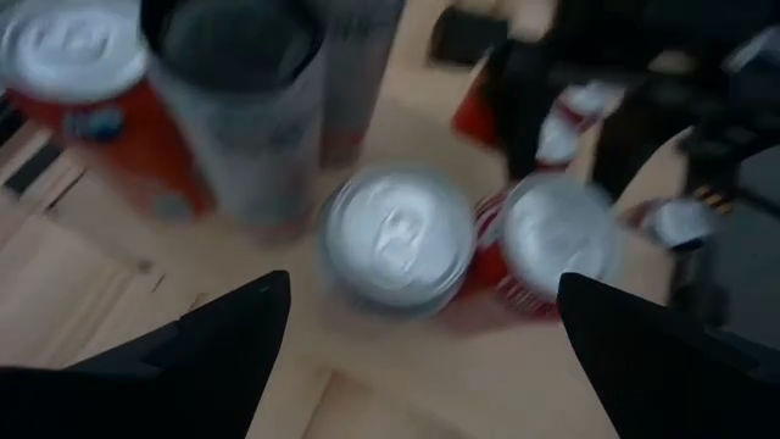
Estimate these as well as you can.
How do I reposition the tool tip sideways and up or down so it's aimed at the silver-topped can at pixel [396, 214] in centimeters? left 1 and up 1
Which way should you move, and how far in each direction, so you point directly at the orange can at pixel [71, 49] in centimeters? left 13 and up 7
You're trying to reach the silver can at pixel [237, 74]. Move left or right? left
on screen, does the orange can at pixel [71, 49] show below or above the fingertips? above
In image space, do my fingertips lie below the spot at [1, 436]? no
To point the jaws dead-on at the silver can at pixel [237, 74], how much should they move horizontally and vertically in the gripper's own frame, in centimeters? left 6 and up 6
